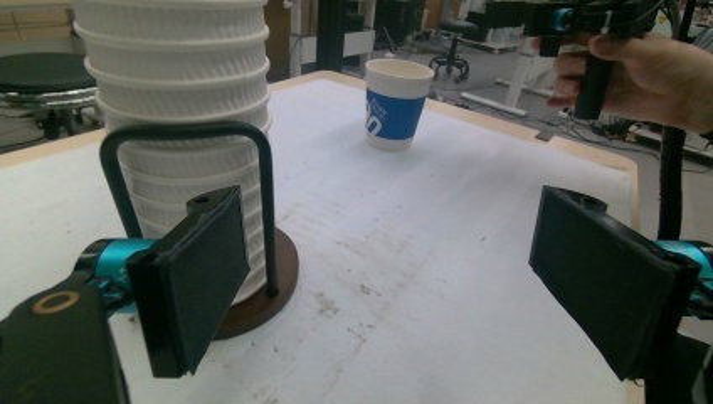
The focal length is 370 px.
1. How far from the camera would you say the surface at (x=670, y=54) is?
0.297m.
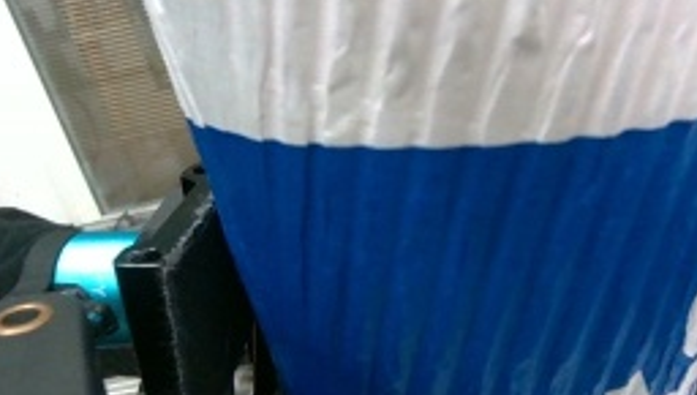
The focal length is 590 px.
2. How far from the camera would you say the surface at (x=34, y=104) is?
2.404m.
